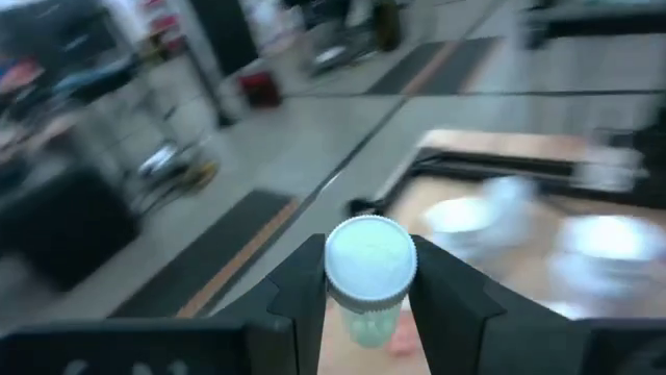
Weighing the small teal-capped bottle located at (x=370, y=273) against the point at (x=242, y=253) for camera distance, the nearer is the small teal-capped bottle located at (x=370, y=273).
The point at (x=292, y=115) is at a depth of 3224 millimetres.
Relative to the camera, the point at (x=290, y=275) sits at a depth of 76 millimetres.
